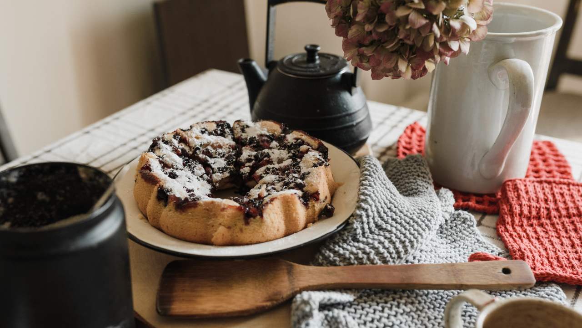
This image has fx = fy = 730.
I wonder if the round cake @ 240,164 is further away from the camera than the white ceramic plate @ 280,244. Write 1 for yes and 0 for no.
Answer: 1
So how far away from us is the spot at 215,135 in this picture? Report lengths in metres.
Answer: Somewhere near 0.813 m.
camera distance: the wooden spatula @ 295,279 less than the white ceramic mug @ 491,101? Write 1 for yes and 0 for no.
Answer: 1
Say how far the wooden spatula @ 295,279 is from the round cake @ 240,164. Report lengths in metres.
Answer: Looks like 0.171 m.
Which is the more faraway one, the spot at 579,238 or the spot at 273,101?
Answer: The spot at 273,101, I'd say.
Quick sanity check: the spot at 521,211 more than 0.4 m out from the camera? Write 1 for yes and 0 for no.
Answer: 1
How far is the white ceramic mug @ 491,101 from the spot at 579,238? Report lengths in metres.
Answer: My estimate is 0.163 m.
